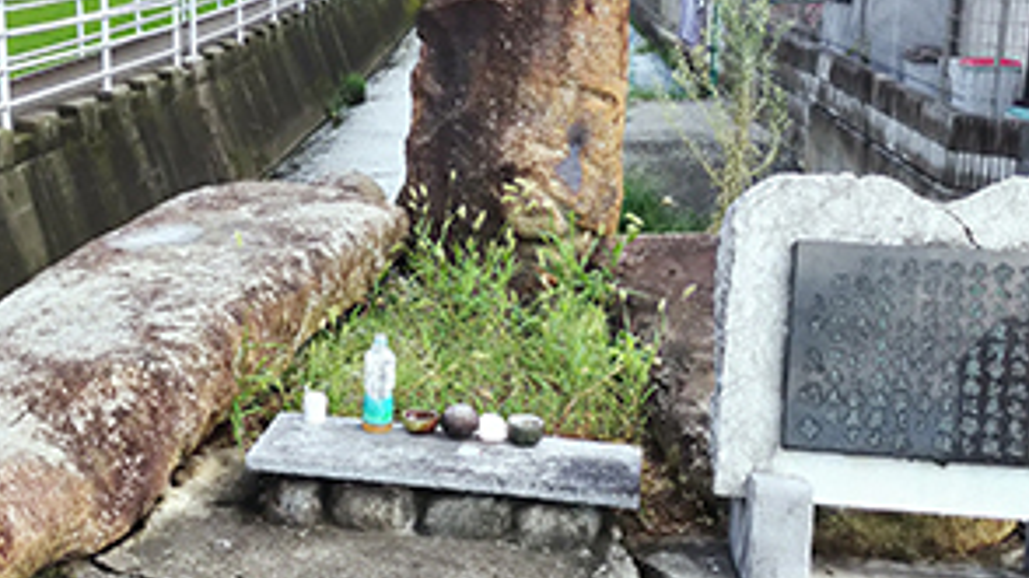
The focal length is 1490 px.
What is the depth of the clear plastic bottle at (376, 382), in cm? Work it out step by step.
Edges: (380, 333), (378, 431)
True span ≈ 35.8 cm
Span in the image = √((380 − 378)² + (431 − 333)²) = 98 px
Distance = focal length × true span / span in the image = 1490 × 35.8 / 98 = 544.3 cm
